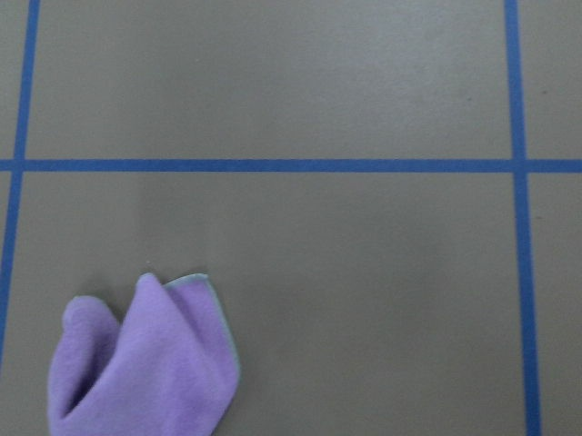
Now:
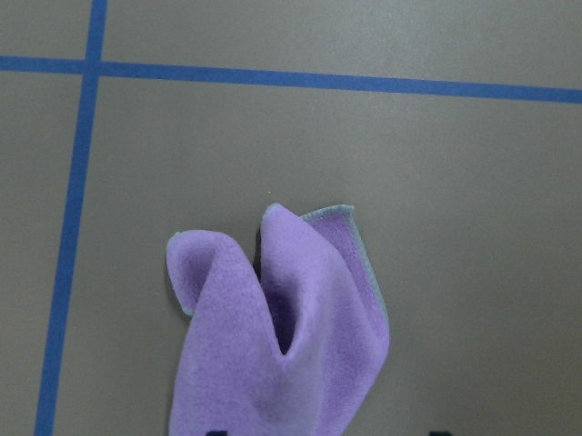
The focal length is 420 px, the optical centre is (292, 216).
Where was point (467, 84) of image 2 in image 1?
[318, 161]
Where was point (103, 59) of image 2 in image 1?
[26, 157]
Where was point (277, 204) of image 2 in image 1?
[148, 274]
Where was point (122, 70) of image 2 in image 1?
[40, 166]
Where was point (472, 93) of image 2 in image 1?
[321, 168]
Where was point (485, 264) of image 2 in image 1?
[325, 320]
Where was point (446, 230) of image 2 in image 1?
[293, 290]
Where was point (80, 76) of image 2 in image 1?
[9, 173]
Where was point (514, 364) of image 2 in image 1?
[347, 406]
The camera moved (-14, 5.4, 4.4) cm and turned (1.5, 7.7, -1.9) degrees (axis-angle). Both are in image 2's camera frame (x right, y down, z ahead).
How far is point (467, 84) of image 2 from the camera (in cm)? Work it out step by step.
Same point in image 1: (318, 161)
Lens distortion: small
With the camera's turn undone = (318, 161) rotated by (-1.5, -7.7, 1.9) degrees = (263, 172)
Disparity in x = 263 - 467 = -204 px
Pixels from centre = 263 - 292 = -29 px
Depth = (focal length · move right - pixels from centre · move ahead) / disparity = (420 · (-14) - (-29) · 4.4) / (-204) = (-5880 - (-127.6)) / (-204) = -5752.4 / (-204) = 28.2 cm
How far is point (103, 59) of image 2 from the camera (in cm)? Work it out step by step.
Same point in image 1: (26, 157)
Lens distortion: small
With the camera's turn undone = (26, 157) rotated by (-1.5, -7.7, 1.9) degrees = (-57, 152)
Disparity in x = -57 - 103 = -160 px
Pixels from centre = -57 - 292 = -349 px
Depth = (focal length · move right - pixels from centre · move ahead) / disparity = (420 · (-14) - (-349) · 4.4) / (-160) = (-5880 - (-1535.6)) / (-160) = -4344.4 / (-160) = 27.2 cm
